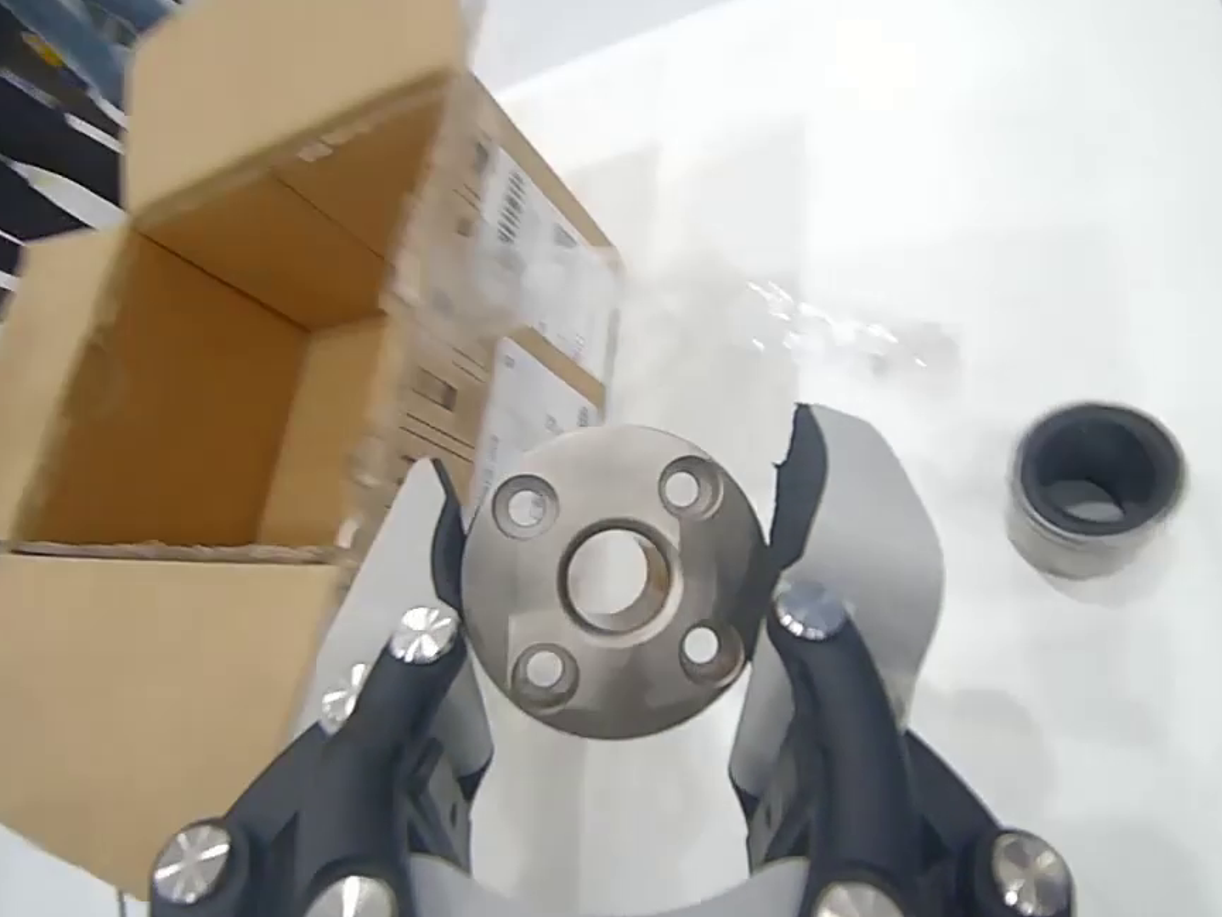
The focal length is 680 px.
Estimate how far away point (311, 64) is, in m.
0.352
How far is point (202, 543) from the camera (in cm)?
48.1
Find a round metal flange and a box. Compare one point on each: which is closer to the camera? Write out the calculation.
Round metal flange: pixel (615, 570), depth ≈ 37.9 cm
Box: pixel (345, 279), depth ≈ 48.3 cm
Compare the depths: 37.9 < 48.3
Answer: round metal flange
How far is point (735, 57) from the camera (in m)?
0.457
